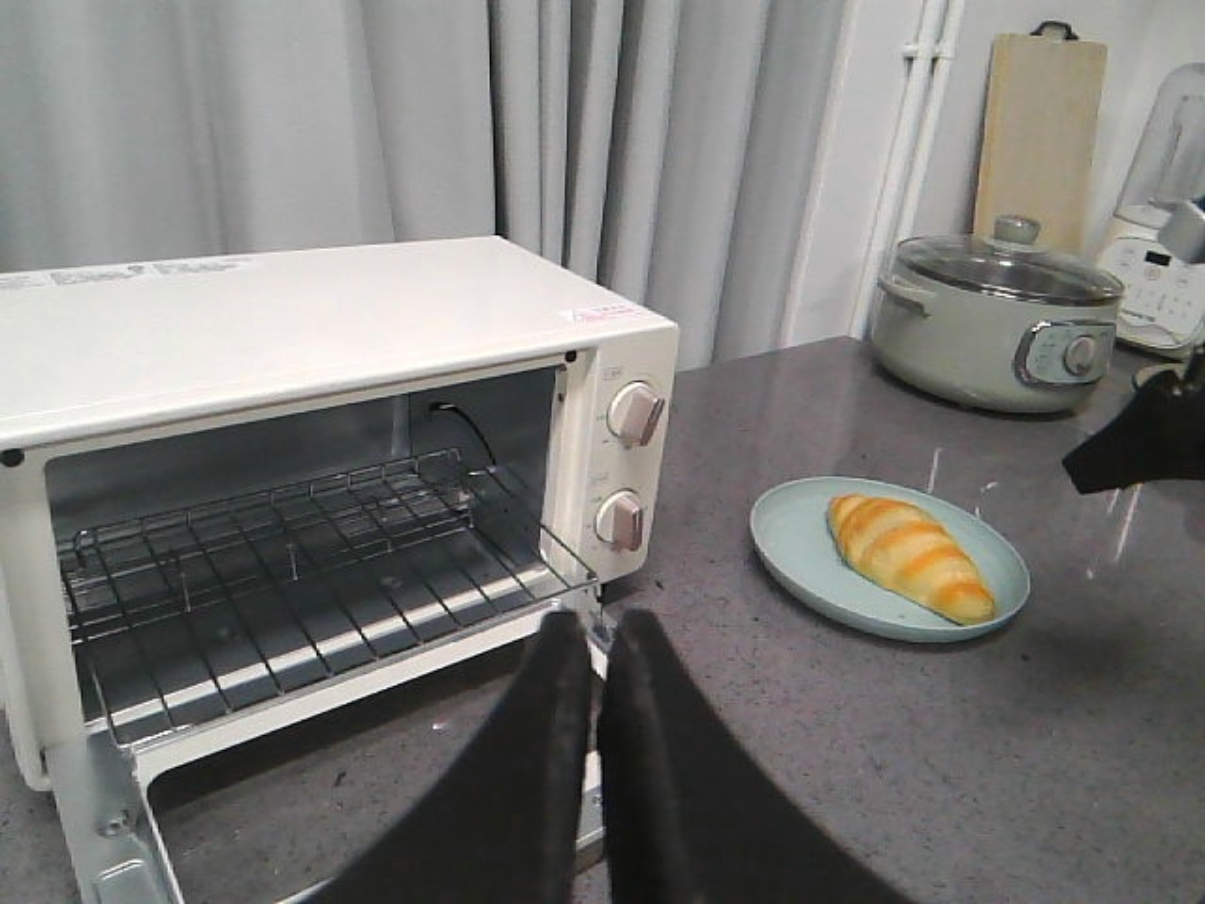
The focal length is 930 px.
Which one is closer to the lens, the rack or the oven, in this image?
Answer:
the rack
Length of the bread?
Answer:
5.0 in
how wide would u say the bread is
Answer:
2.4 in
